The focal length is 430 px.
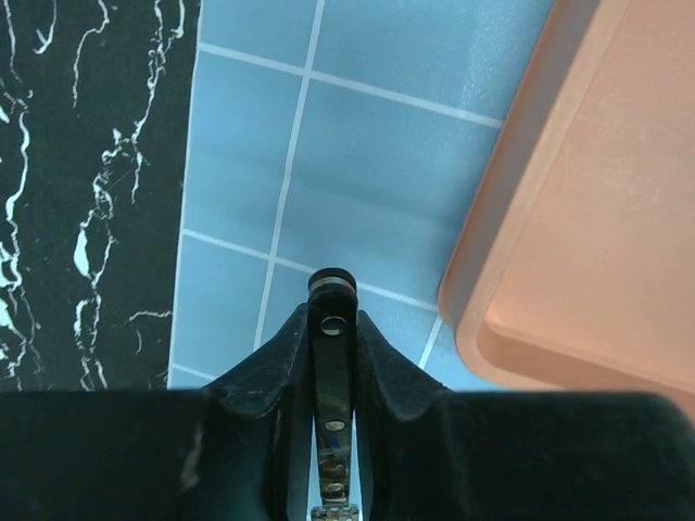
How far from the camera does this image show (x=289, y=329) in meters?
0.12

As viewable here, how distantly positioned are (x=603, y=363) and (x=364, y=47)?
0.15m

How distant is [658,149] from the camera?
0.460ft

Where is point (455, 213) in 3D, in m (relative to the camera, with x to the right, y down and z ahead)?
(0.047, -0.020, 0.173)

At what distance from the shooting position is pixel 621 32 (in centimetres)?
13.0

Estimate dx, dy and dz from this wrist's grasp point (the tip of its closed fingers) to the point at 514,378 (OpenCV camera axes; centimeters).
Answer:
(6.5, 2.3, 0.5)

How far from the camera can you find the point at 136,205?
0.20 m

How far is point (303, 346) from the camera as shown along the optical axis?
4.19 inches

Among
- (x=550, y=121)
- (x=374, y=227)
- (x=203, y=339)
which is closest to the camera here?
(x=550, y=121)

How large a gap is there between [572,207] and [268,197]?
12.1 cm

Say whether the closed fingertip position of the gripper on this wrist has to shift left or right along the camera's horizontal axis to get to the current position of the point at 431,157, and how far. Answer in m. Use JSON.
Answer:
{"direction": "right", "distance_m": 0.038}

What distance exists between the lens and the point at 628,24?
129mm

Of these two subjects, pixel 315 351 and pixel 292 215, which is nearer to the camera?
pixel 315 351

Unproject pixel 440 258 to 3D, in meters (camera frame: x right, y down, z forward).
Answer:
(0.043, -0.002, 0.182)

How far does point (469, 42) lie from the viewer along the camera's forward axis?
0.490 ft

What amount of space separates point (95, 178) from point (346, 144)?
0.410ft

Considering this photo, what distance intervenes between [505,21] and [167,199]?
15.7cm

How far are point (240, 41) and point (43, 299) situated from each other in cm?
18.4

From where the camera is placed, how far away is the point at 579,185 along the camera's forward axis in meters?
0.15

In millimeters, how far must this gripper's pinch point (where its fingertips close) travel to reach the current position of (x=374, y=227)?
50

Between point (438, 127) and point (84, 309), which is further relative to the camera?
point (84, 309)

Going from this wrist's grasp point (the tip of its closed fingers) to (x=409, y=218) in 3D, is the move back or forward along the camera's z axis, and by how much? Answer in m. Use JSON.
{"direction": "forward", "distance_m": 0.029}

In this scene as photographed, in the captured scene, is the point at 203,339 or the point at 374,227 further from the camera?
the point at 203,339

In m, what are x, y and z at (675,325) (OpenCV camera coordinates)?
(0.128, 0.023, 0.161)

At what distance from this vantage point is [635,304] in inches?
6.34

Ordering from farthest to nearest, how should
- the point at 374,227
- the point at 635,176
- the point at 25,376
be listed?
the point at 25,376, the point at 374,227, the point at 635,176
